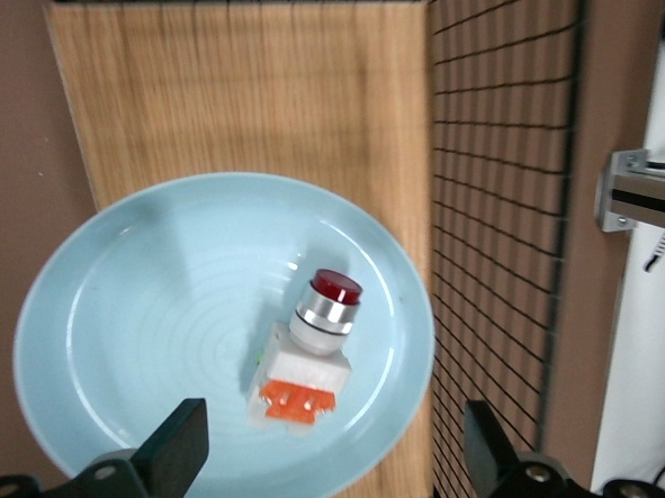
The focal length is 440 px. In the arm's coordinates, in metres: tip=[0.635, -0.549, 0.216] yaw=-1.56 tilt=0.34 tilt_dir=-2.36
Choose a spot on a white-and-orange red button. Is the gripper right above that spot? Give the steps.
White-and-orange red button: at (306, 362)
Where the gripper would land: (319, 366)
Gap right in the picture ≈ -0.006 m
Gap up in the picture ≈ 0.003 m
Picture right, in the arm's axes = (cos(yaw), sin(yaw)) = (cos(-1.56), sin(-1.56)) = (0.011, -1.000)
Picture up, in the arm's axes = (-sin(yaw), cos(yaw)) = (1.000, 0.011)
Move = gap right × picture right + gap up × picture up = -0.006 × (0.011, -1.000) + 0.003 × (1.000, 0.011) = (0.003, 0.006) m
New position = tip + move = (0.635, -0.549) + (0.003, 0.006) = (0.638, -0.543) m
Length of the move = √(0.003² + 0.006²) = 0.007 m
Lined up (within 0.02 m)? 0.007 < 0.02, so yes
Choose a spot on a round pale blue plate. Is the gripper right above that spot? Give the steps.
Round pale blue plate: at (136, 278)
Where the gripper would land: (319, 366)
Gap right in the picture ≈ -0.077 m
Gap up in the picture ≈ 0.044 m
Picture right, in the arm's axes = (cos(yaw), sin(yaw)) = (cos(-1.56), sin(-1.56)) = (0.011, -1.000)
Picture up, in the arm's axes = (-sin(yaw), cos(yaw)) = (1.000, 0.011)
Move = gap right × picture right + gap up × picture up = -0.077 × (0.011, -1.000) + 0.044 × (1.000, 0.011) = (0.043, 0.077) m
New position = tip + move = (0.635, -0.549) + (0.043, 0.077) = (0.678, -0.472) m
Length of the move = √(0.043² + 0.077²) = 0.088 m
Lined up (within 0.02 m)? 0.088 ≥ 0.02, so no
